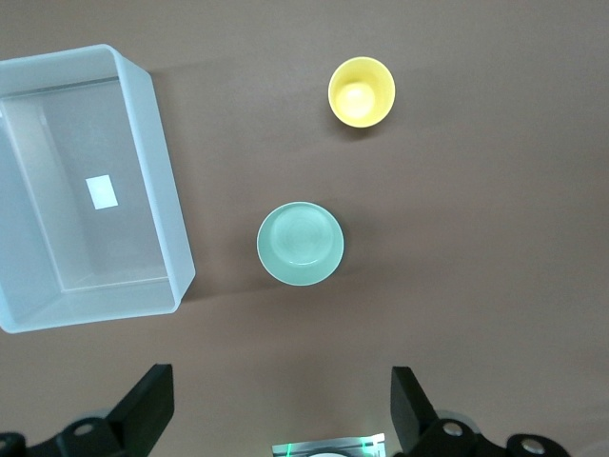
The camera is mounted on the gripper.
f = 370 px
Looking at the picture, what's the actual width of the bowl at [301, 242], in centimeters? I'd estimate 12.4cm.
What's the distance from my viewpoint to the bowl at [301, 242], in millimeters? Roughly 548mm from the viewpoint.
